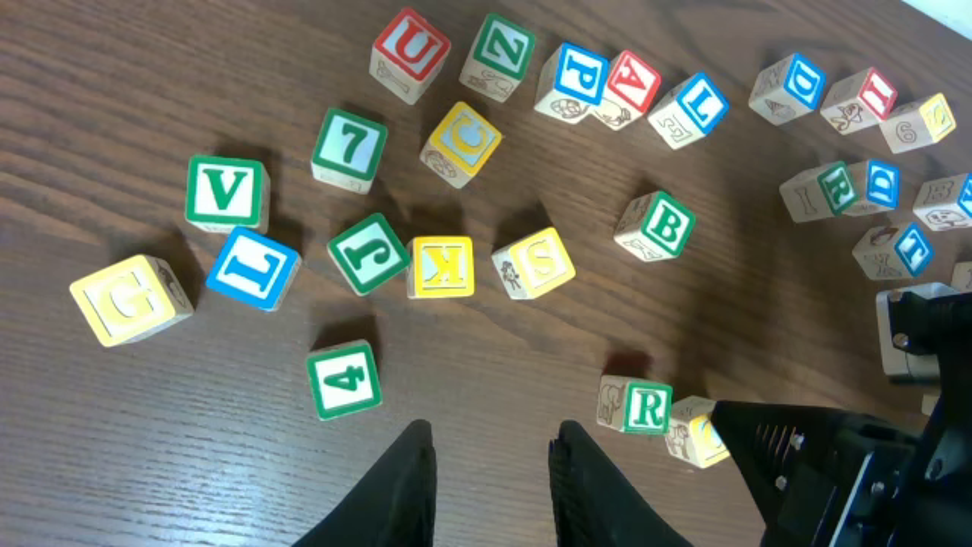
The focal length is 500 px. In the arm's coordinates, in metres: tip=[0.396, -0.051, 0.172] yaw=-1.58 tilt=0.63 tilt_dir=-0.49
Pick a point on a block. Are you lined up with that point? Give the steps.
Block: pixel (129, 297)
Where the gripper would land if it went straight down: (380, 366)
Offset right in the picture ≈ -0.108 m
Offset up in the picture ≈ 0.034 m
Picture right, in the arm's axes = (cos(yaw), sin(yaw)) = (cos(-1.58), sin(-1.58)) = (-0.009, -1.000)
Picture up, in the arm's axes = (-sin(yaw), cos(yaw)) = (1.000, -0.009)
Move = offset right × picture right + offset up × picture up = -0.108 × (-0.009, -1.000) + 0.034 × (1.000, -0.009) = (0.035, 0.108) m
New position = tip + move = (0.396, -0.051) + (0.035, 0.108) = (0.431, 0.057) m
Distance to move = √(0.035² + 0.108²) = 0.114 m
Lined up (within 0.02 m)? 0.114 ≥ 0.02, so no
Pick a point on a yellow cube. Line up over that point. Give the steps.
Yellow cube: pixel (535, 266)
Where the gripper would land if it went straight down: (380, 366)
Offset right in the picture ≈ 0.076 m
Offset up in the picture ≈ 0.054 m
Picture right, in the arm's axes = (cos(yaw), sin(yaw)) = (cos(-1.58), sin(-1.58)) = (-0.009, -1.000)
Picture up, in the arm's axes = (-sin(yaw), cos(yaw)) = (1.000, -0.009)
Move = offset right × picture right + offset up × picture up = 0.076 × (-0.009, -1.000) + 0.054 × (1.000, -0.009) = (0.053, -0.076) m
New position = tip + move = (0.396, -0.051) + (0.053, -0.076) = (0.449, -0.127) m
Distance to move = √(0.053² + (-0.076)²) = 0.093 m
Lined up already (within 0.02 m)? 0.093 ≥ 0.02, so no
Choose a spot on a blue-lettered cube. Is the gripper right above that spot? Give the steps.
Blue-lettered cube: pixel (254, 268)
Where the gripper would land if it went straight down: (380, 366)
Offset right in the picture ≈ -0.060 m
Offset up in the picture ≈ 0.047 m
Picture right, in the arm's axes = (cos(yaw), sin(yaw)) = (cos(-1.58), sin(-1.58)) = (-0.009, -1.000)
Picture up, in the arm's axes = (-sin(yaw), cos(yaw)) = (1.000, -0.009)
Move = offset right × picture right + offset up × picture up = -0.060 × (-0.009, -1.000) + 0.047 × (1.000, -0.009) = (0.048, 0.060) m
New position = tip + move = (0.396, -0.051) + (0.048, 0.060) = (0.444, 0.009) m
Distance to move = √(0.048² + 0.060²) = 0.077 m
Lined up (within 0.02 m)? 0.077 ≥ 0.02, so no
